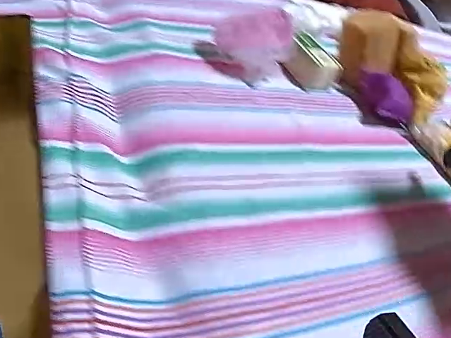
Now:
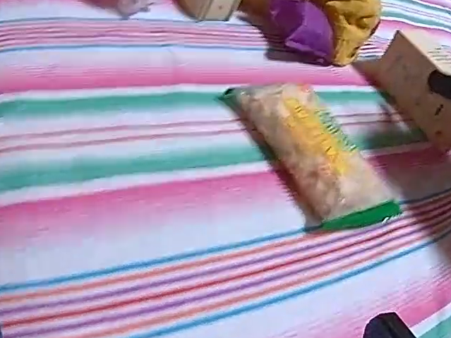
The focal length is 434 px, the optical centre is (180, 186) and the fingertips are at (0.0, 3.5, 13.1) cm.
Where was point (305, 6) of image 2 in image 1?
[390, 80]
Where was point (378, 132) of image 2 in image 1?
out of view
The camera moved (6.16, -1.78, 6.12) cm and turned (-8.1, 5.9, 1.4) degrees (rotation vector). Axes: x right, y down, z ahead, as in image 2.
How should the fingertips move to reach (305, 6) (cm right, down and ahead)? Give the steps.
Match in image 1: (390, 80)
Lens distortion: too large to triangulate
Estimated depth: about 30.8 cm
Right of the camera: about 9.8 cm
Down from the camera: about -14.1 cm
Offset = (right, down, depth) - fingertips = (9.8, -14.1, 30.8) - (0.0, 3.5, 13.1) = (9.8, -17.6, 17.7) cm
Between the fingers? no
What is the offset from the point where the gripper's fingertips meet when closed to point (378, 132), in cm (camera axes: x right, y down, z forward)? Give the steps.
Match in image 1: out of view, so can't triangulate
Estimated depth: about 29.7 cm
Right of the camera: about 14.7 cm
Down from the camera: about -4.1 cm
Offset = (right, down, depth) - fingertips = (14.7, -4.1, 29.7) - (0.0, 3.5, 13.1) = (14.7, -7.6, 16.6) cm
Between the fingers? no
